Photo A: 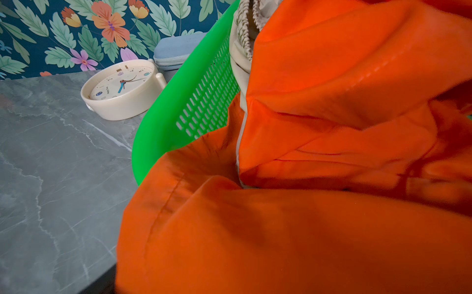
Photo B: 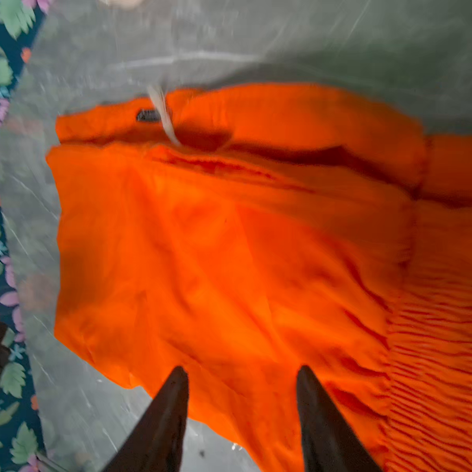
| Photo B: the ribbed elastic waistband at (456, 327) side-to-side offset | right: 9.8 cm |
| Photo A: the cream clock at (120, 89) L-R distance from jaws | left: 21.5 cm |
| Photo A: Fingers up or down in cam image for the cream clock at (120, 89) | up |
